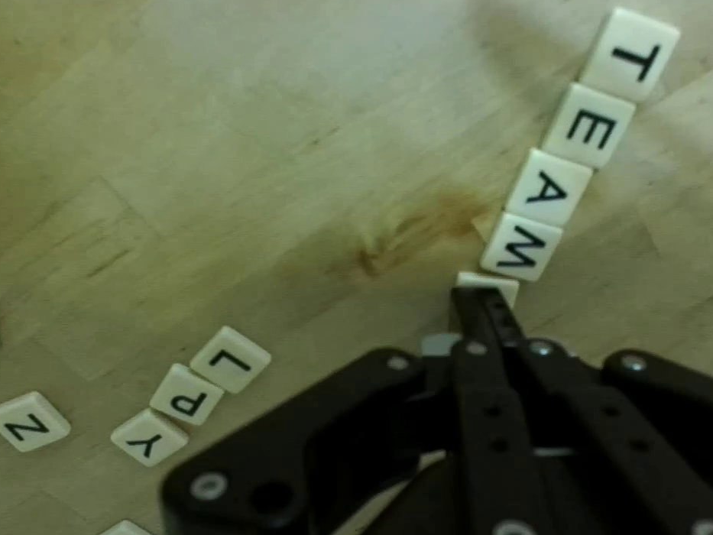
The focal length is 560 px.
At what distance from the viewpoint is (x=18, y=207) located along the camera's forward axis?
0.154 metres

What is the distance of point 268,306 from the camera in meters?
0.172

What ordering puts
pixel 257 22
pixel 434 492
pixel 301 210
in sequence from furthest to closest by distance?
pixel 301 210, pixel 257 22, pixel 434 492

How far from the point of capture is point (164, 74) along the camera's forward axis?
13.9cm

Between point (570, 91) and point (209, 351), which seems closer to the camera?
point (570, 91)

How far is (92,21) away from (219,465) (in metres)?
0.106

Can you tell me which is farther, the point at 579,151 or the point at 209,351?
the point at 209,351

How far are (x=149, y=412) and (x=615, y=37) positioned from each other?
17.6 centimetres

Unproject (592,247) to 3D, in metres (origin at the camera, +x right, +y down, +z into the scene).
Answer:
(0.071, -0.006, 0.167)

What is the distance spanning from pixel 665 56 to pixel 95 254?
0.160 meters

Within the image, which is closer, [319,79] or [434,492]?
[434,492]

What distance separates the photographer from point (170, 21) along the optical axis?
13.3cm

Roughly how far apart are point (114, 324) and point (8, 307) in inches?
1.17

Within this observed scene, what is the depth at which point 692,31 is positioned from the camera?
0.138m

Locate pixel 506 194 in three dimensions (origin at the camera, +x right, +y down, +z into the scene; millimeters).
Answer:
(42, -21, 158)

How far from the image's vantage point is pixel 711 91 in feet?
0.477

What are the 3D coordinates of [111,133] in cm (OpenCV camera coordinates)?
(-6.3, -3.4, 14.5)

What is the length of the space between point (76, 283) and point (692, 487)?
0.159m

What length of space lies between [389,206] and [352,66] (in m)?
0.039

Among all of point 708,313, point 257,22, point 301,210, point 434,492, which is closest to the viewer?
point 434,492

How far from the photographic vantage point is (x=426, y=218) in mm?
160

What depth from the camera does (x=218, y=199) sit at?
0.509 ft

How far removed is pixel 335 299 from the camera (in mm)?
172
